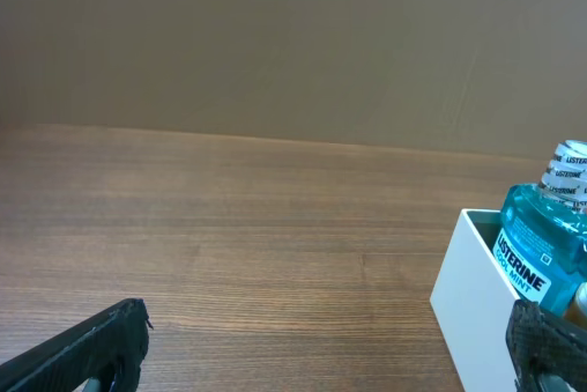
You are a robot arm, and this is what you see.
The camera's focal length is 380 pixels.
(1) How far does the arm still need to advance before the fingertips are even with the blue mouthwash bottle at (x=551, y=248)?
Solution: about 12.0 cm
(2) Need the left-right offset of the blue mouthwash bottle at (x=551, y=248) wrt the fingertips.
Solution: right by 13.8 cm
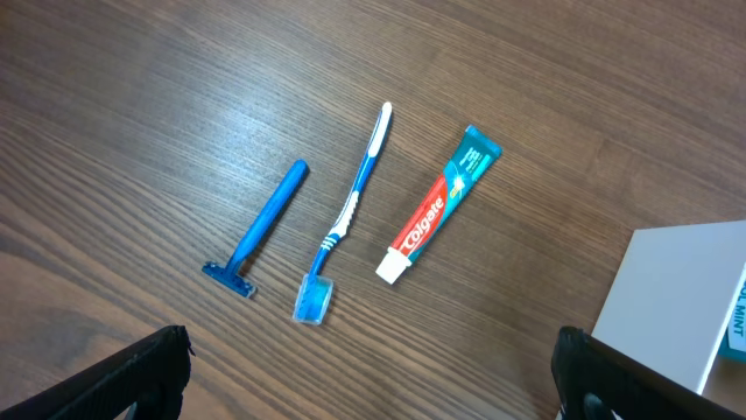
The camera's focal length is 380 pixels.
(3) How far does the arm still need to advance before the fingertips are even with the toothpaste tube at (x=478, y=152)?
Solution: about 22.8 cm
(4) Need the left-right offset of the blue handle at (x=294, y=176) wrt the fingertips.
Solution: left by 6.2 cm
